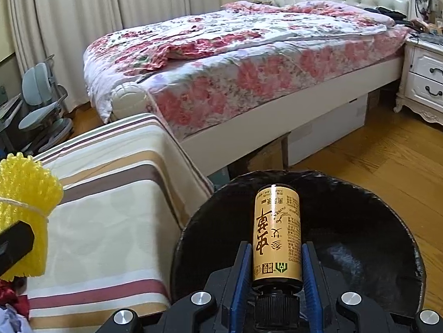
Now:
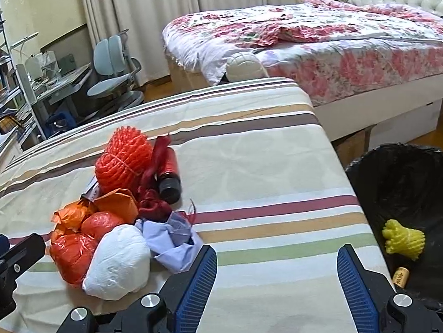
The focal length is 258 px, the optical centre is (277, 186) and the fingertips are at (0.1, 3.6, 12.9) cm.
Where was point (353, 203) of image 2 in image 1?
[147, 291]
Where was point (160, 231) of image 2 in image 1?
[5, 319]
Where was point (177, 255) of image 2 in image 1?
out of view
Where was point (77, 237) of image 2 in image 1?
out of view
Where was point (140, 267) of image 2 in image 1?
out of view
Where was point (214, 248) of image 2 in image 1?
out of view
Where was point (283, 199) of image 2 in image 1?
[89, 285]
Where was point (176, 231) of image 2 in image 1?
[12, 321]
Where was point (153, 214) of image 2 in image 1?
[2, 302]
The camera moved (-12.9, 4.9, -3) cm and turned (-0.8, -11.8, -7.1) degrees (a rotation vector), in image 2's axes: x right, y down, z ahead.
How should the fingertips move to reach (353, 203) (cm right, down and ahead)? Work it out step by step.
Same point in image 1: (147, 291)
Lens distortion: too large to triangulate
Depth by eye ≈ 20.7 cm
Right of the camera = (x - centre x) * depth / focal length = (353 - 277) * 20.7 / 258 = 6.1 cm
Down from the camera = (y - centre y) * depth / focal length = (203 - 186) * 20.7 / 258 = 1.4 cm
Offset = (right, down, depth) - fingertips = (6.1, 1.4, 20.7) - (0.1, 3.6, 12.9) = (6.0, -2.2, 7.8) cm
Is that point where the fingertips would close? no
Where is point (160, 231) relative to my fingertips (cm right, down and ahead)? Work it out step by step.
Same point in image 1: (5, 319)
Lens distortion: too large to triangulate
Depth by eye ≈ 17.2 cm
Right of the camera ≈ -8.5 cm
Down from the camera ≈ 3.2 cm
Offset = (right, down, depth) - fingertips = (-8.5, 3.2, 17.2) - (0.1, 3.6, 12.9) = (-8.6, -0.4, 4.3) cm
Is that point where the fingertips would close? no
